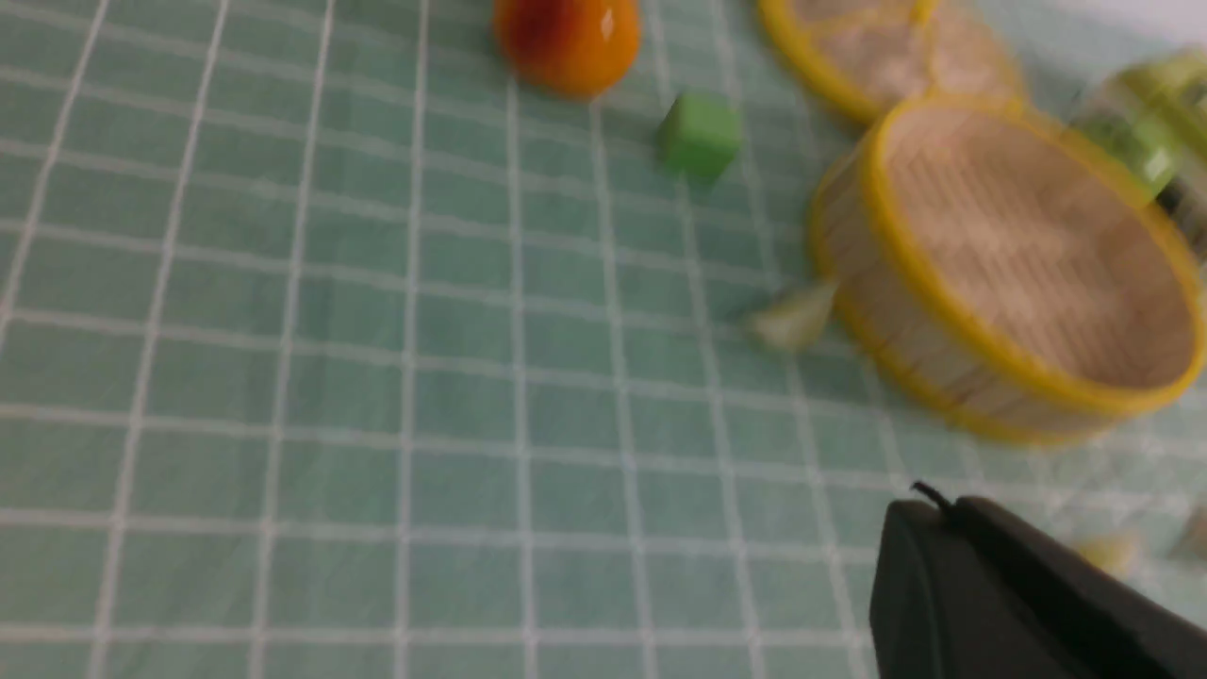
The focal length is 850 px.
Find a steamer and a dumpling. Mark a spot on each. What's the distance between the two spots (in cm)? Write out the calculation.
Steamer: at (905, 312), depth ≈ 43.4 cm
Dumpling: at (791, 317), depth ≈ 45.4 cm
Gap across the image ≈ 5.4 cm
Depth gap = 45.4 - 43.4 = 2.0 cm
Straight-line distance = sqrt(gap across the image^2 + depth gap^2) = sqrt(5.4^2 + 2.0^2) = 5.8 cm
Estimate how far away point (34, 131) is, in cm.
36.4
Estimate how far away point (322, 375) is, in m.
0.356
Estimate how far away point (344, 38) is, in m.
0.459
